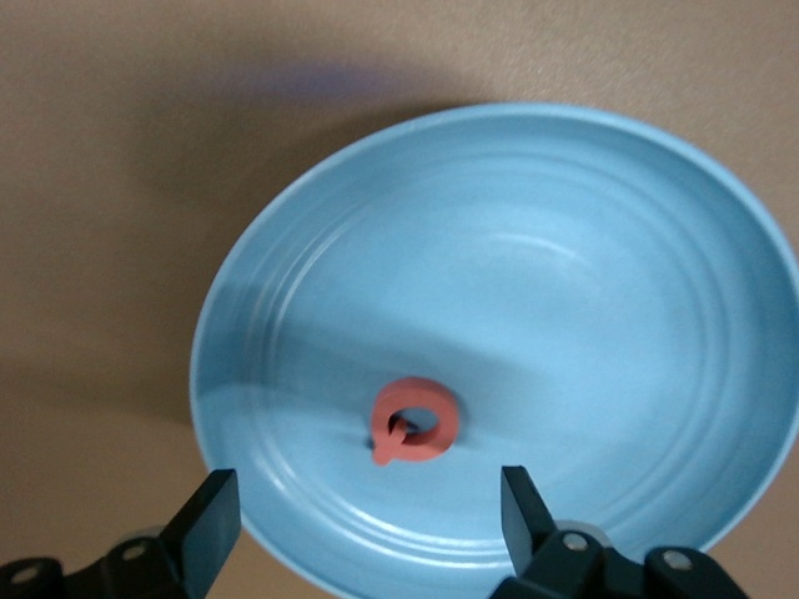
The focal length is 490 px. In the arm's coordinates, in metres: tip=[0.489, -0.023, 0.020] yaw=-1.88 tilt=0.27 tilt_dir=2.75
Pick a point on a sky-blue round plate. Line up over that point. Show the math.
Sky-blue round plate: pixel (587, 250)
Spot straight below the gripper: (373, 447)
Error right in the picture ≈ 0.071 m
Error up in the picture ≈ 0.072 m
Picture right, in the arm's axes = (cos(yaw), sin(yaw)) = (cos(-1.88), sin(-1.88)) = (-0.304, -0.953)
Picture up, in the arm's axes = (-sin(yaw), cos(yaw)) = (0.953, -0.304)
Move = error right · picture right + error up · picture up = 0.071 · (-0.304, -0.953) + 0.072 · (0.953, -0.304) = (0.047, -0.090) m
Target = tip + move = (0.489, -0.023) + (0.047, -0.090) = (0.536, -0.113) m
Length of the move = √(0.047² + (-0.090)²) = 0.102 m
Lined up before moving (within 0.02 m)? 0.102 ≥ 0.02, so no
